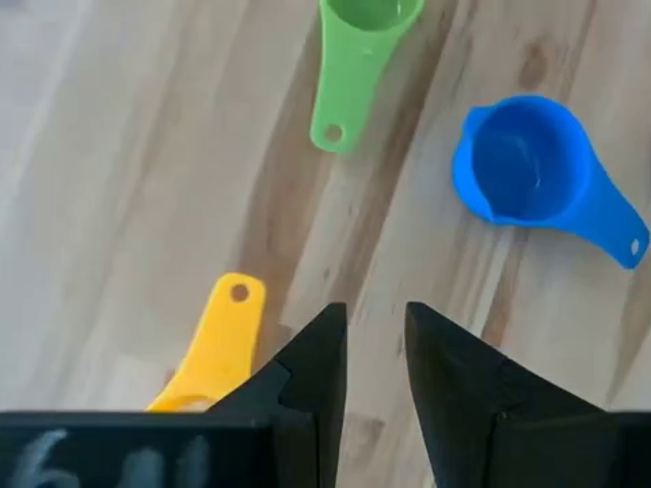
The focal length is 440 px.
[request] The yellow cup seen at x=219, y=340 — how far ahead of the fingertips along the approach axis?
(A) 0.309 m
(B) 0.189 m
(C) 0.071 m
(D) 0.116 m
[reply] (D) 0.116 m
[request] Please report the up or down distance, in the wrist camera image, between the gripper's pointing line and the yellow cup seen at x=219, y=340.
(A) up: 0.077 m
(B) down: 0.077 m
[reply] (B) down: 0.077 m
[request] sideways + vertical offset from gripper axis to the green cup seen at x=358, y=48
(A) left: 0.000 m; up: 0.078 m
(B) left: 0.000 m; down: 0.078 m
[reply] (A) left: 0.000 m; up: 0.078 m
[request] What about the blue cup seen at x=530, y=167, within 0.14 m of the jaw tips?
(A) No
(B) Yes
[reply] (A) No
[request] What's the z-distance of the green cup seen at x=358, y=48 from the camera?
(A) 0.143 m
(B) 0.470 m
(C) 0.259 m
(D) 0.079 m
[reply] (C) 0.259 m
